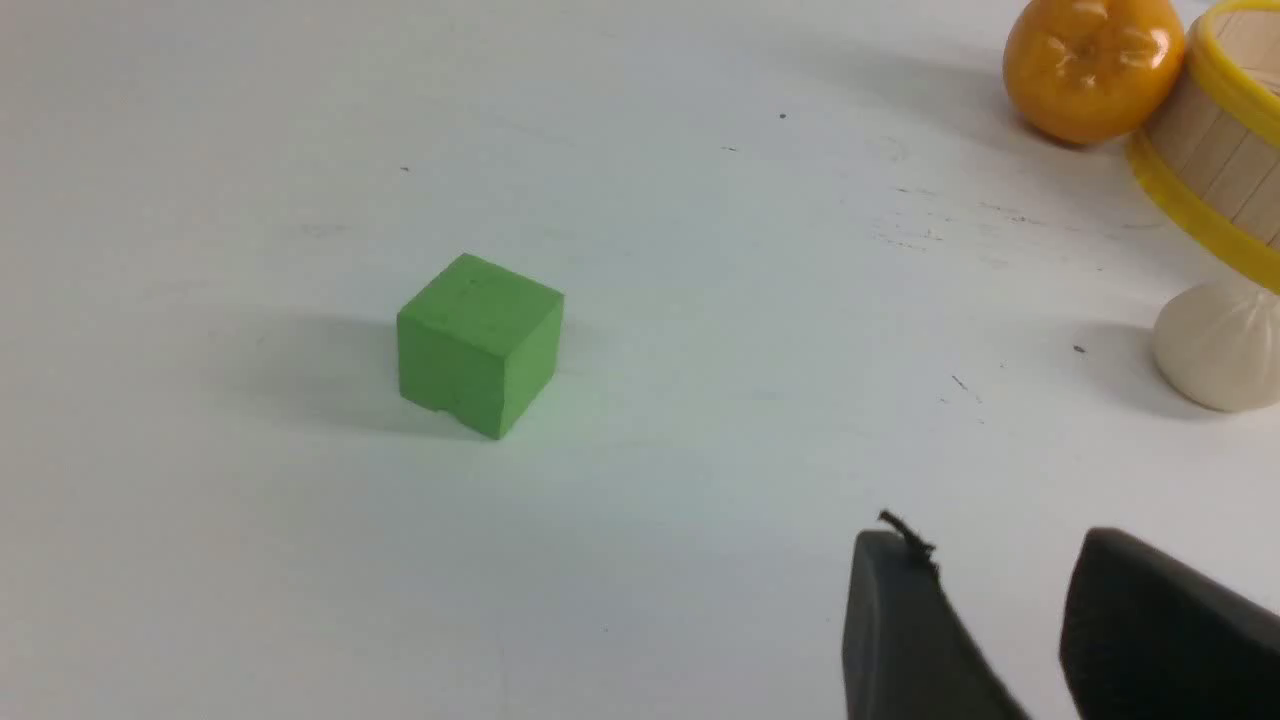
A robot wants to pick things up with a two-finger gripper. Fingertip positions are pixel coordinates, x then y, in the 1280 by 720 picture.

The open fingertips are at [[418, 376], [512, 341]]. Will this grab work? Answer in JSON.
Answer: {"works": false, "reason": "too_narrow"}

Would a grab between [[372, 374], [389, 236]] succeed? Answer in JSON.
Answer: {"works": false, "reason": "finger_hits_object"}

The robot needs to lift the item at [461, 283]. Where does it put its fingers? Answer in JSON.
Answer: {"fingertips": [[367, 346], [576, 416]]}

